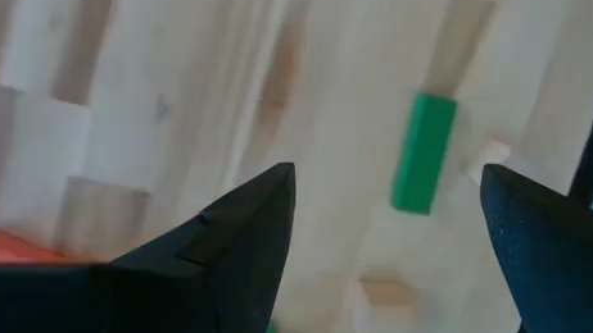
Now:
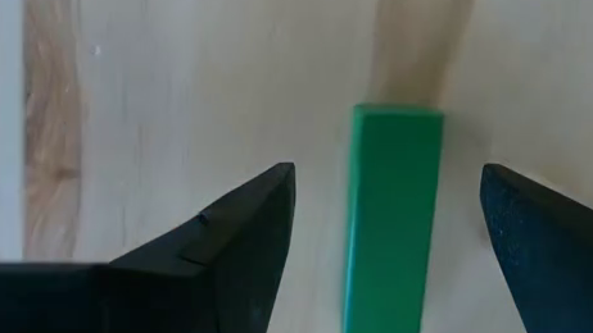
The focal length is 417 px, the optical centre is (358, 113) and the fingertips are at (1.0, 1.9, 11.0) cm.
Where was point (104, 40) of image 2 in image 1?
[314, 37]
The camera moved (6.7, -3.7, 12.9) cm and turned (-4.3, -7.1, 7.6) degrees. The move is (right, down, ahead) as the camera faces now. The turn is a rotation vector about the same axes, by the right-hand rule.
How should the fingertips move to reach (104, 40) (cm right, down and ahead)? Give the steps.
Match in image 1: (314, 37)
Lens distortion: small
With the camera's turn undone = (314, 37) rotated by (4.3, 7.1, -7.6) degrees = (354, 8)
Shift in x = 354 - 104 = 250 px
Pixels from centre = 354 - 358 = -4 px
Depth = (focal length * move right - pixels from centre * move ahead) / shift = (417 * 6.7 - (-4) * 12.9) / 250 = (2793.9 - (-51.6)) / 250 = 2845.5 / 250 = 11.4 cm
Right of the camera = (x - centre x) * depth / focal length = (104 - 358) * 11.4 / 417 = -6.9 cm
Down from the camera = (y - centre y) * depth / focal length = (40 - 113) * 11.4 / 417 = -2.0 cm
Offset = (right, down, depth) - fingertips = (-6.9, -2.0, 11.4) - (1.0, 1.9, 11.0) = (-7.9, -3.9, 0.4) cm
Would closing now pinch that exact spot? no
